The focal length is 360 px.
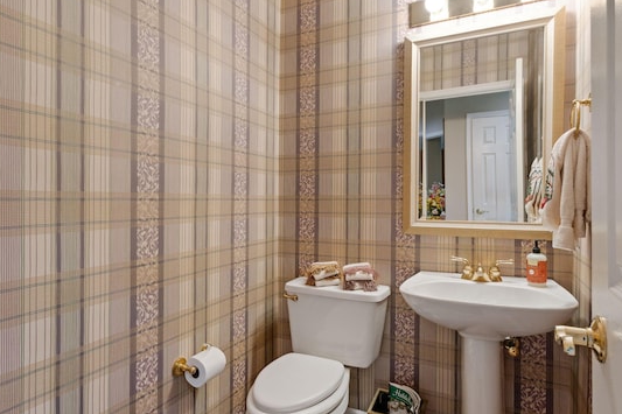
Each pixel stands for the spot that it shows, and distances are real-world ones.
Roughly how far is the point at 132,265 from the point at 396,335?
4.07ft

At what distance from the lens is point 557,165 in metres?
1.18

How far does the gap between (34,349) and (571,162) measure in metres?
1.65

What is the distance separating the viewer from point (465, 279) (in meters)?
1.57

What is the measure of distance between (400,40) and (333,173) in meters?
0.74

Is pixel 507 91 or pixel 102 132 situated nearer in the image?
pixel 102 132

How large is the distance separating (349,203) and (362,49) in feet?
2.61

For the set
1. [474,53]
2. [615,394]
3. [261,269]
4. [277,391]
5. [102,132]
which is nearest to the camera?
[615,394]

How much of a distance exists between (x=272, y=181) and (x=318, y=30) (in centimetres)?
85

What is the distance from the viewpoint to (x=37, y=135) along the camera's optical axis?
3.17 ft

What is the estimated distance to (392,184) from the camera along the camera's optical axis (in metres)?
1.79

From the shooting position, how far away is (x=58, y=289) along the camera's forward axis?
1.03 meters

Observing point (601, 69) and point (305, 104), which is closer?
point (601, 69)

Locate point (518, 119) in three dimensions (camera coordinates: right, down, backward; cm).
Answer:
(91, -38, -156)

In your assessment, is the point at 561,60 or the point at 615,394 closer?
the point at 615,394

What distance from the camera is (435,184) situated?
1713mm

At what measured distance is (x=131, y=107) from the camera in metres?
1.22

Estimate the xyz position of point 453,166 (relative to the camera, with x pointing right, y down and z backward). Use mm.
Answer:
(669, -192, -1688)

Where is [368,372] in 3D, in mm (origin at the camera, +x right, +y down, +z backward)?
(293, 845, -1869)

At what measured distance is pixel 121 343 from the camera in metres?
1.20

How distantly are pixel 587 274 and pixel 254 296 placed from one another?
4.65 ft

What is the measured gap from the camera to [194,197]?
4.88ft

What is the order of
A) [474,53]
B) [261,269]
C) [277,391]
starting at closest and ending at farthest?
[277,391] < [474,53] < [261,269]
